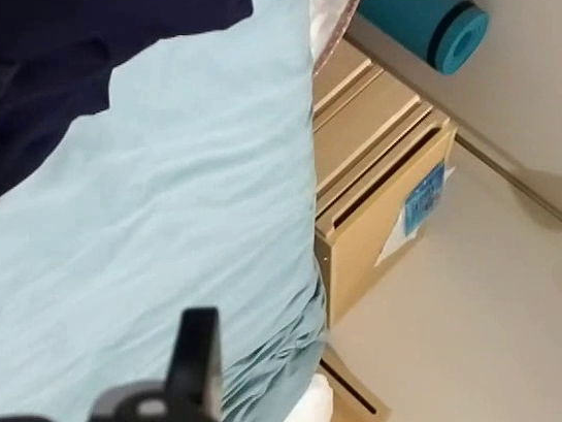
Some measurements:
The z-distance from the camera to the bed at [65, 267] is 26 in.
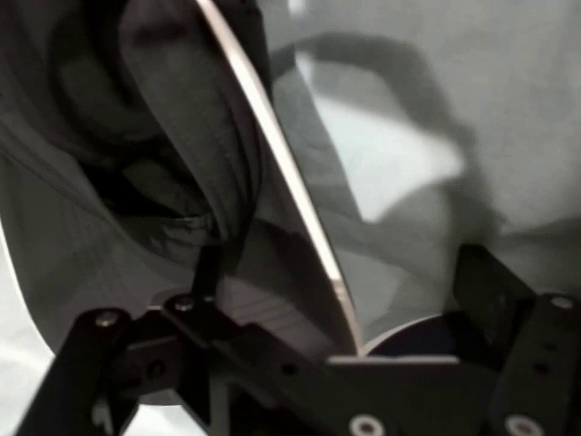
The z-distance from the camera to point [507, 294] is 5 in.
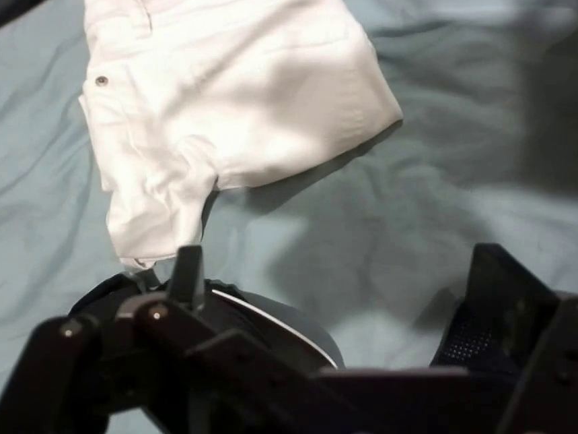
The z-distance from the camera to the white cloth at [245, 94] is 15 in.
